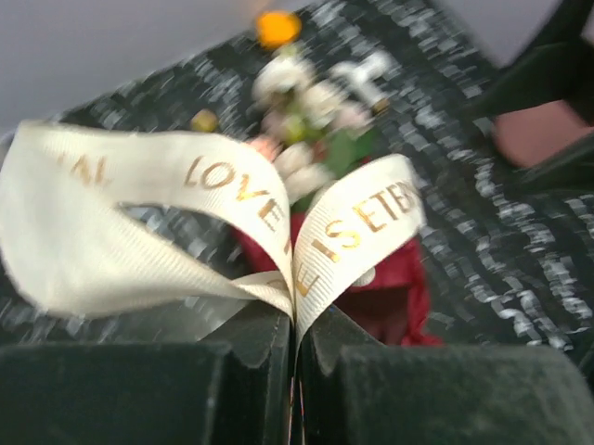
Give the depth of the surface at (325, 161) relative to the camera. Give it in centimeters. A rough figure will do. It's 52 centimeters away.
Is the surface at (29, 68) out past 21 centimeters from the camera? yes
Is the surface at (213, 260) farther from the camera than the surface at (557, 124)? no
